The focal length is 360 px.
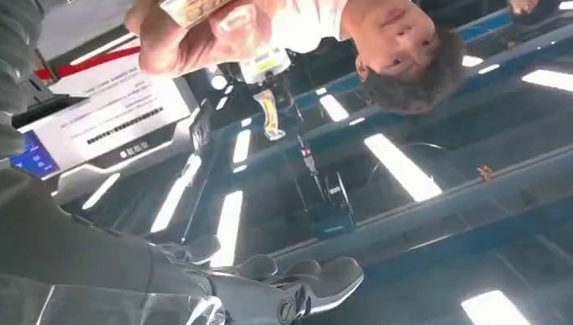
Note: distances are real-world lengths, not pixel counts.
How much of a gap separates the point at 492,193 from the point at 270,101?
4.854ft

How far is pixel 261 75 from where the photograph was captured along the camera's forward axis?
204.0cm

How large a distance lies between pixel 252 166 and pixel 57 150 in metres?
4.516

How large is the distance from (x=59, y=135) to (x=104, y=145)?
0.808 m

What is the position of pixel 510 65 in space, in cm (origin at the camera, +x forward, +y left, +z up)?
(405.9, -240.9, 104.5)

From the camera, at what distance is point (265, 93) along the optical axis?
2.051m

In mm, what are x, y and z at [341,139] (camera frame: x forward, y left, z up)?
(4162, -613, 257)

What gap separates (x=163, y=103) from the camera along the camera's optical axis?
262.96 inches

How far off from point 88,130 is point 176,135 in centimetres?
160.0

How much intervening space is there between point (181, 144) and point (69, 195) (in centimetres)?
246.1

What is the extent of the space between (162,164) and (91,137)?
1.375 m

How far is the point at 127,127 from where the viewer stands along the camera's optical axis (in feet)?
21.992

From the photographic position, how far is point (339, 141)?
13.691 feet

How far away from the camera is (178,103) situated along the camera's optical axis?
6732 mm

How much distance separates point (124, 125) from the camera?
6.679 meters

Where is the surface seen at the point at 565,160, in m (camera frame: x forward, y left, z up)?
(2.259, -1.678, 0.011)

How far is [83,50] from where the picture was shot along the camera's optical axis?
223.86 inches

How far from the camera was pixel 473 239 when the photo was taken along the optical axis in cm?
212.1
